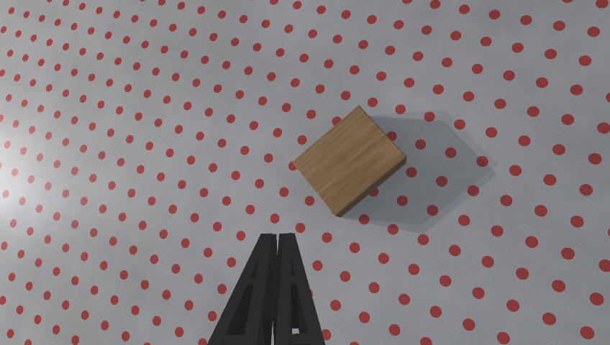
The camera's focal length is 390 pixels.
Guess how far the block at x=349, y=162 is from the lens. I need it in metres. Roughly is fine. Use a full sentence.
Along the camera's viewing axis, the block at x=349, y=162 is 0.20 m out.
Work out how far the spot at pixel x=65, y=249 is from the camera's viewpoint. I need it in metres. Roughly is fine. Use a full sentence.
The distance between the camera and the spot at pixel x=65, y=249 comes out to 0.25 m.
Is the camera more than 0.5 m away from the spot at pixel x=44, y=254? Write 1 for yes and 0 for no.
0
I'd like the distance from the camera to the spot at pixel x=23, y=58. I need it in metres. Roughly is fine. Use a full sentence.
The spot at pixel x=23, y=58 appears at a camera distance of 0.29 m.
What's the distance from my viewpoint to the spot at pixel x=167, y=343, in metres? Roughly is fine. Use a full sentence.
The z-distance from the camera to the spot at pixel x=167, y=343 is 0.23 m.
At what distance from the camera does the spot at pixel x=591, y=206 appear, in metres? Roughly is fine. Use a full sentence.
The camera sees the spot at pixel x=591, y=206 at a depth of 0.19 m.
